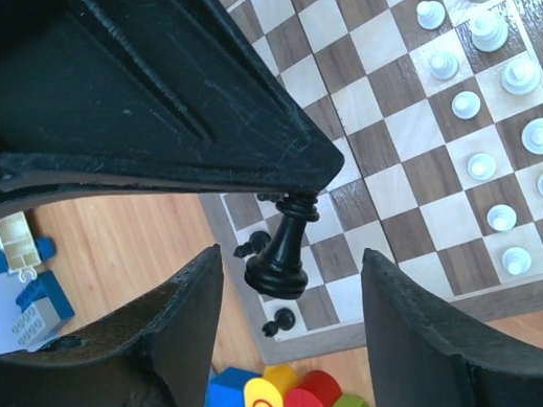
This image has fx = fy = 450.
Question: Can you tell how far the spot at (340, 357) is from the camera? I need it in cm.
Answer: The spot at (340, 357) sits about 36.4 centimetres away.

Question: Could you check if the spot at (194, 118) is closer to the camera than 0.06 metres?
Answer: No

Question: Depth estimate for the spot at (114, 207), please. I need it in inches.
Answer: It's roughly 19.1 inches from the lens.

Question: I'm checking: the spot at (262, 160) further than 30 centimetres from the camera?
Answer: No

